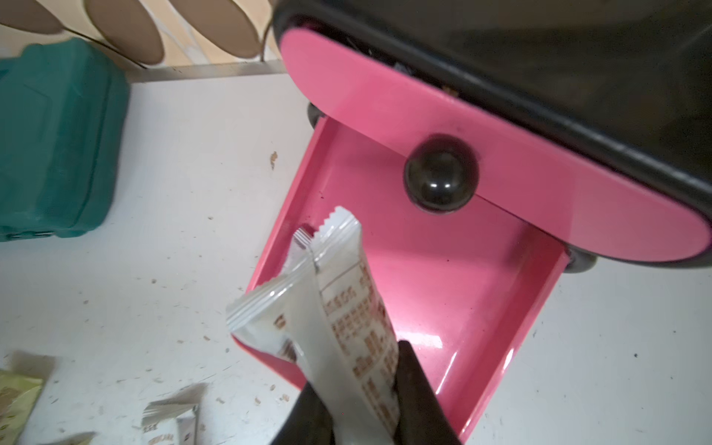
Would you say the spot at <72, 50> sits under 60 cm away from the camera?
Yes
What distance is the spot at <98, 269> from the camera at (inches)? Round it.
10 in from the camera.
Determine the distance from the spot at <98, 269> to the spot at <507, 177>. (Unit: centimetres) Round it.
Close to 38 cm.
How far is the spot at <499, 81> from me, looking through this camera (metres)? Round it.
0.08 m or so.
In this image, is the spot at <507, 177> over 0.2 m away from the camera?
No
